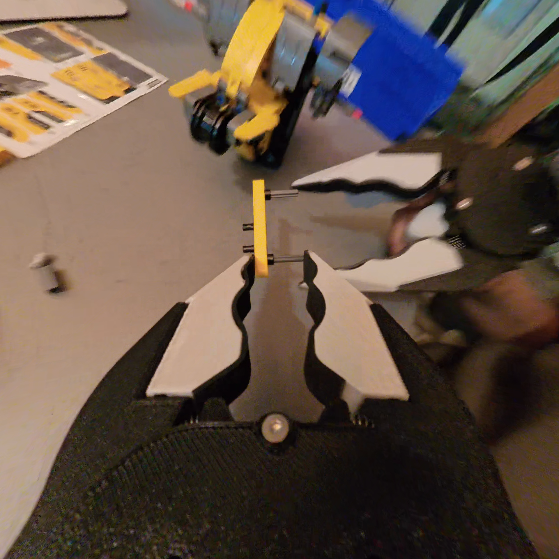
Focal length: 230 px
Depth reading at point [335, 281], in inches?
4.2
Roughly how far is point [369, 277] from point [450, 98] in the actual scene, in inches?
211.5
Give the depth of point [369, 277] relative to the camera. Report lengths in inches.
6.2
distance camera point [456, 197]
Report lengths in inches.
6.1
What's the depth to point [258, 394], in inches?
6.1
